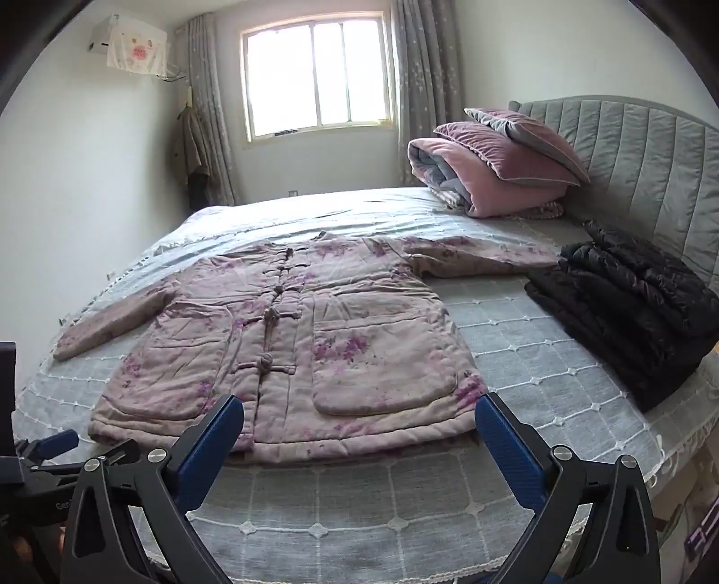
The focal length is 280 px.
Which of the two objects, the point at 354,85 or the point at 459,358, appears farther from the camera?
the point at 354,85

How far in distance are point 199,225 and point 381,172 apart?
174.7 cm

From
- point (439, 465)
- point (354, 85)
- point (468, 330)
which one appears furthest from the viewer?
point (354, 85)

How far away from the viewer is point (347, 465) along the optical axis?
0.854ft

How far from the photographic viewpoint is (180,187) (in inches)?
74.89

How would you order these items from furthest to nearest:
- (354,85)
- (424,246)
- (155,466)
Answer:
(354,85)
(424,246)
(155,466)

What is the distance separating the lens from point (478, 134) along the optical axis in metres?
0.89

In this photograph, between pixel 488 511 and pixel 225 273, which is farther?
pixel 225 273

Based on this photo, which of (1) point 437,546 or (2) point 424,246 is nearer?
(1) point 437,546

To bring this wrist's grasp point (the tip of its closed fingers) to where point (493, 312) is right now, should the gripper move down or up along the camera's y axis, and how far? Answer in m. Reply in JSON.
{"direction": "up", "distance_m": 0.042}

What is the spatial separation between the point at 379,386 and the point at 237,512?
0.21m

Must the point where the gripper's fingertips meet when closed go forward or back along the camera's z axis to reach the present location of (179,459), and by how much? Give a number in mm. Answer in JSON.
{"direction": "back", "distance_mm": 65}

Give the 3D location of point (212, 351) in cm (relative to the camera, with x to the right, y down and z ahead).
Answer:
(-22.0, 5.2, 36.6)

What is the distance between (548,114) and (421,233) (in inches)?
44.96

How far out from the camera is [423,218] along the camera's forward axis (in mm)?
958

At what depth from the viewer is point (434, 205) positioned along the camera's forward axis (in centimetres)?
113.7

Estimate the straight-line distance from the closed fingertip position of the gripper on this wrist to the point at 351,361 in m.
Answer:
0.21

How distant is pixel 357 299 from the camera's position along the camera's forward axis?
0.46 m

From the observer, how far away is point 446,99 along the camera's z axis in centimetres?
183.8

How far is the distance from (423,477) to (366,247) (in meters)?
0.51

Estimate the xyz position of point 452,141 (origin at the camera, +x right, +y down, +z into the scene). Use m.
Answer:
(0.412, -0.786, 1.022)

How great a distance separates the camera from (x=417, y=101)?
1.82m

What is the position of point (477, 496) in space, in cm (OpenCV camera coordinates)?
(11.4, 17.7, 21.2)

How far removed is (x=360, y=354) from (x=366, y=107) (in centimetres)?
264.5

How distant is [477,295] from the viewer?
0.49 meters

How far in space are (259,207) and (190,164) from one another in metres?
1.09

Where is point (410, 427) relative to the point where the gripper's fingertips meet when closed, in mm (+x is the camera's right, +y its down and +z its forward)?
(48, 75, 130)
